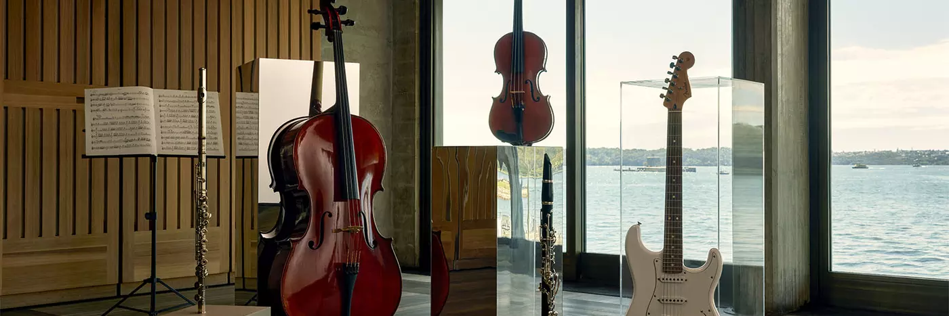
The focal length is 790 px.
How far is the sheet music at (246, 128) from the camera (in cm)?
410.2
